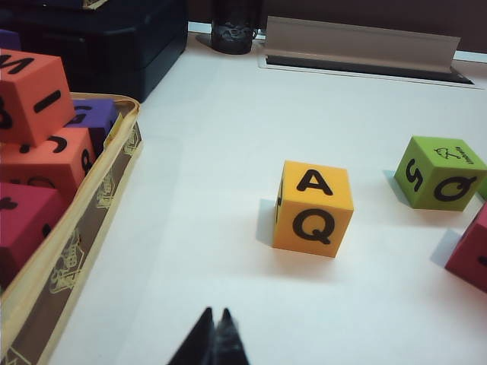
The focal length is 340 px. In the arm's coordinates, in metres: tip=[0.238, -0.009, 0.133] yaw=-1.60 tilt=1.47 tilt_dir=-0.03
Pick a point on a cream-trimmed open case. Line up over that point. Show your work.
Cream-trimmed open case: pixel (76, 251)
Where the gripper would land: below the image
Offset right in the image ≈ -0.098 m
Offset up in the image ≈ 0.101 m
Image right, in the arm's axes = (cos(yaw), sin(yaw)) = (cos(-1.60), sin(-1.60)) = (-0.029, -1.000)
Image up, in the arm's axes = (-sin(yaw), cos(yaw)) = (1.000, -0.029)
Move = offset right × image right + offset up × image up = -0.098 × (-0.029, -1.000) + 0.101 × (1.000, -0.029) = (0.104, 0.095) m
New position = tip + move = (0.238, -0.009) + (0.104, 0.095) = (0.342, 0.086) m
Length of the move = √(0.104² + 0.095²) = 0.141 m
Lined up to begin with (within 0.02 m)? 0.141 ≥ 0.02, so no
